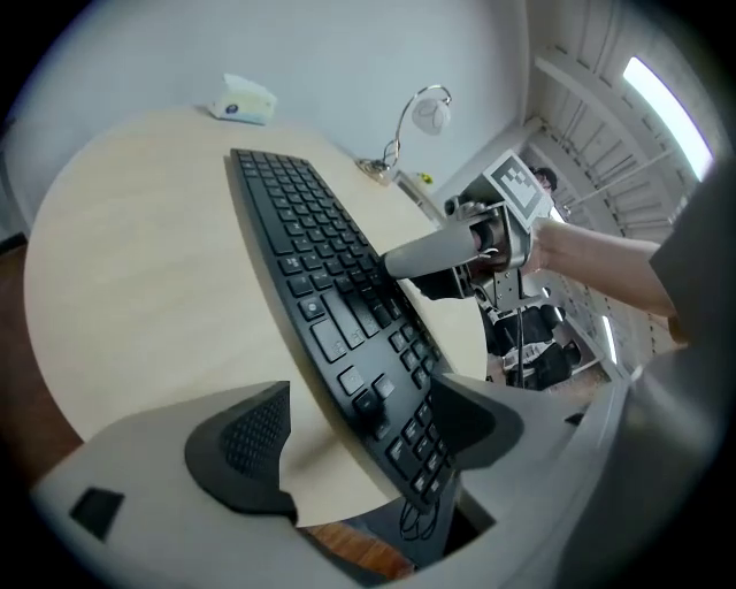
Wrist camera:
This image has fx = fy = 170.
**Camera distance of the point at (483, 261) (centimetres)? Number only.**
15.7

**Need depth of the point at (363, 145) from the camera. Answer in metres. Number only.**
1.149

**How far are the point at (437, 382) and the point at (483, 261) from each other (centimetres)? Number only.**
13.9

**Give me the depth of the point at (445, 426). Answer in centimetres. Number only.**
6.6

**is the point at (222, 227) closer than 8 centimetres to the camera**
No

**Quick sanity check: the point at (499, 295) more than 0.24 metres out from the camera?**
No

